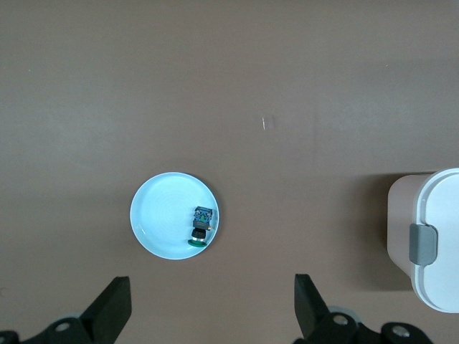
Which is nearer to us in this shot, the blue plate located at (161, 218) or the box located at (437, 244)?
the box

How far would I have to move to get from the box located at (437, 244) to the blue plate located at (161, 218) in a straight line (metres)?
0.498 metres

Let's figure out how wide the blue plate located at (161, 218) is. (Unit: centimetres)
18.5 centimetres

